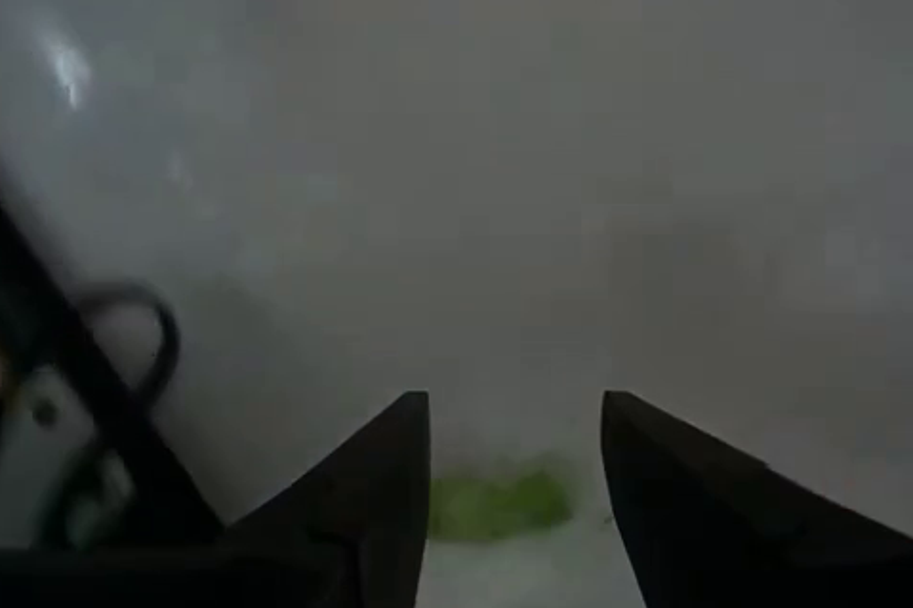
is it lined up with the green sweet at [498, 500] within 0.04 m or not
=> No.
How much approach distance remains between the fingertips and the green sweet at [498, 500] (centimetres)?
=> About 5.0 cm.
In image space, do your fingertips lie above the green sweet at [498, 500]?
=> Yes.
